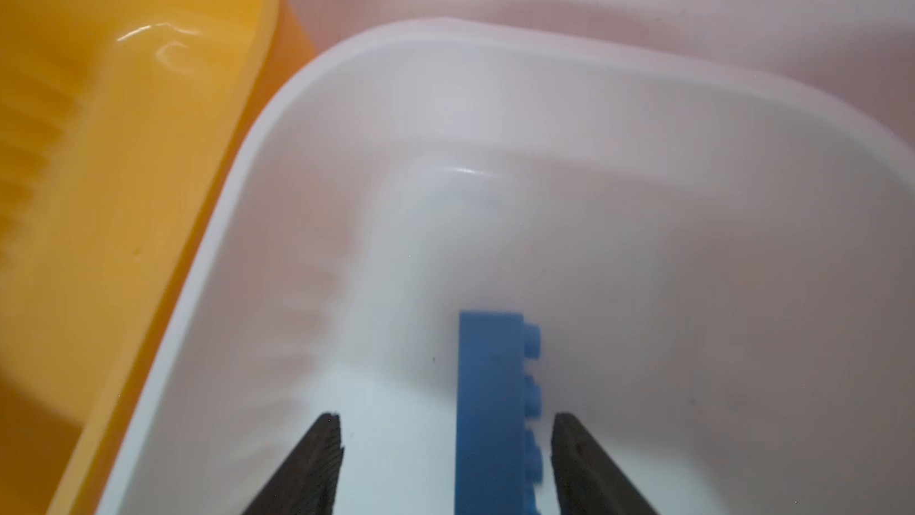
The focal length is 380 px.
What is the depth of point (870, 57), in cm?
14.1
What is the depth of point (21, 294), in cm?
18.3
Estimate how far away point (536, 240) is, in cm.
14.1
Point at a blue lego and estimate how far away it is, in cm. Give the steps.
Pixel: (491, 439)
Edges: (456, 434), (534, 434)
Span in pixels = 534 − 456 = 78 px
Actual span ≈ 2.3 cm
Depth = focal length × actual span / span in pixels = 380 × 2.3 / 78 = 11.2 cm
